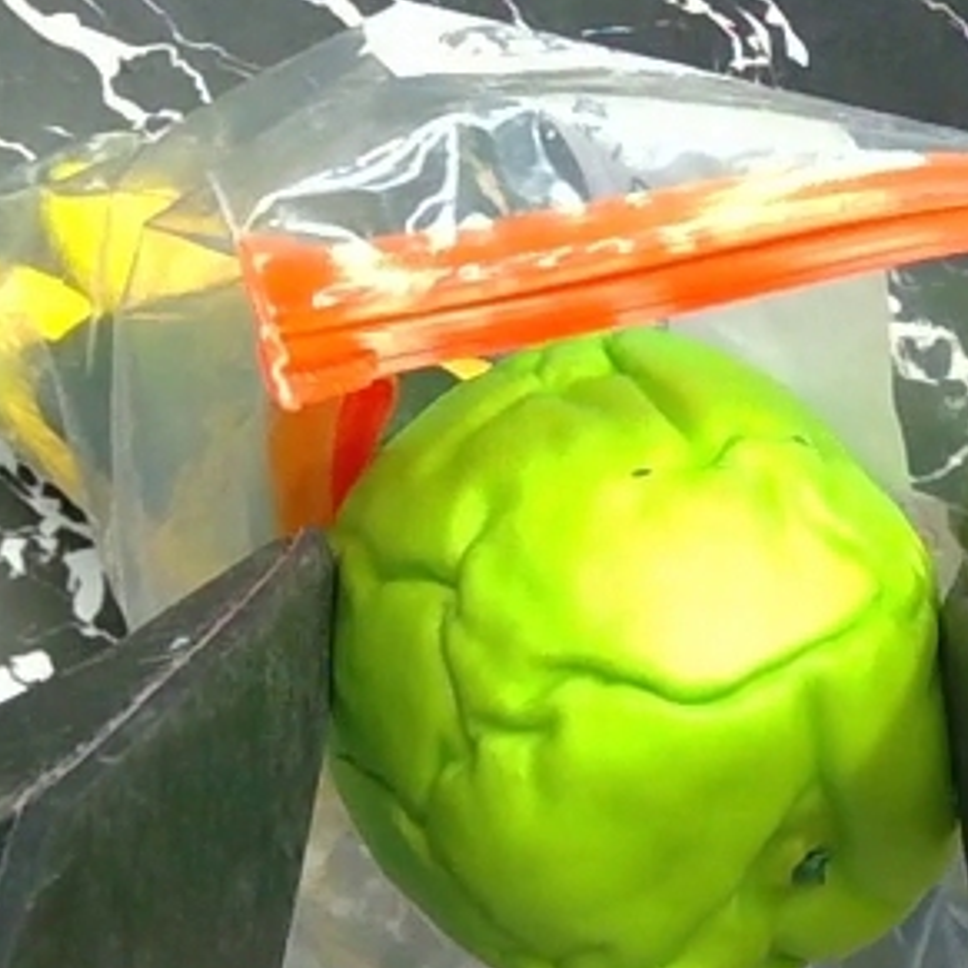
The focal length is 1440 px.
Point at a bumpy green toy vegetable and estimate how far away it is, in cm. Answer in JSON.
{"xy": [643, 766], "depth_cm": 12.3}
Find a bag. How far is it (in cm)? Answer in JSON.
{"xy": [733, 224], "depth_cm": 12.4}
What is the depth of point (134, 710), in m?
0.099
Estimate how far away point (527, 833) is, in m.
0.124
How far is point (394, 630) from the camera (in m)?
0.133
